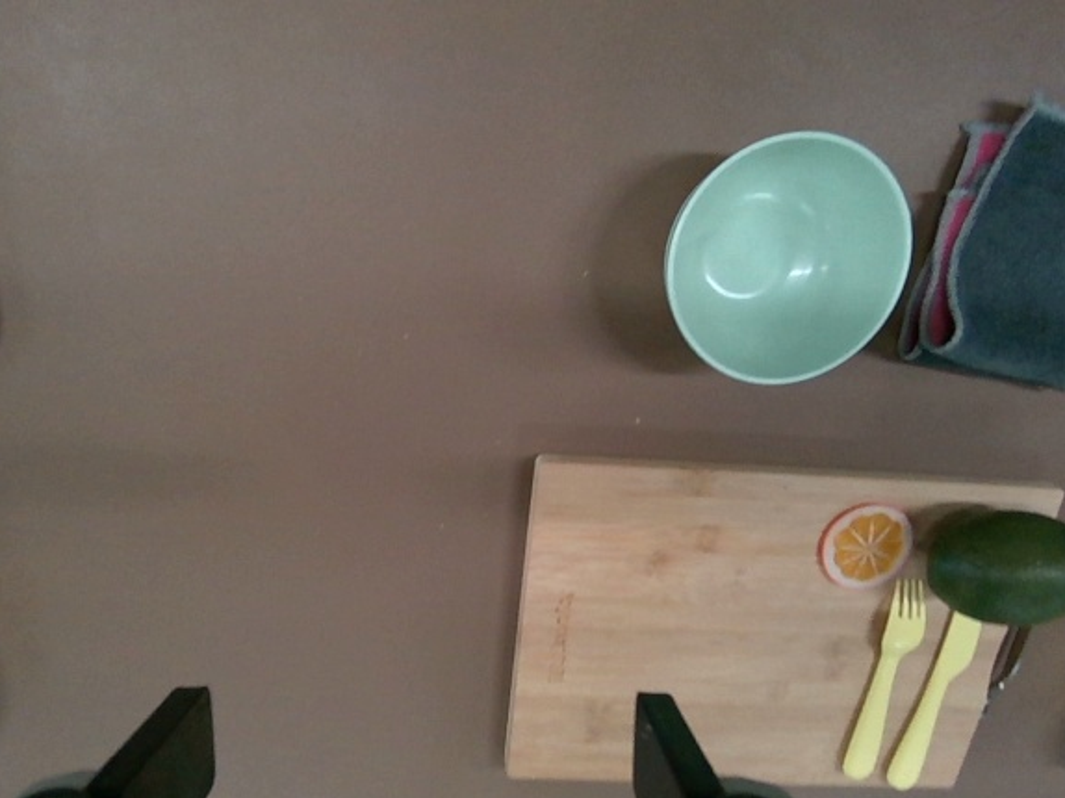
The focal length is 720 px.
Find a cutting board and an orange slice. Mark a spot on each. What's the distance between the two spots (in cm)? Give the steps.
Cutting board: pixel (672, 579), depth ~ 45.0 cm
Orange slice: pixel (867, 542), depth ~ 44.0 cm
Offset across the image ~ 12.0 cm
Depth offset = 45.0 - 44.0 = 1.0 cm
Straight-line distance = sqrt(offset across the image**2 + depth offset**2) = sqrt(12.0**2 + 1.0**2) = 12.0 cm
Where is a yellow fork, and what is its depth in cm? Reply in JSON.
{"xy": [908, 607], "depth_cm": 45.3}
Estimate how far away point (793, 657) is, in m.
0.473
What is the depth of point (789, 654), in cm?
47.2
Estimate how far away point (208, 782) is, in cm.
14.6
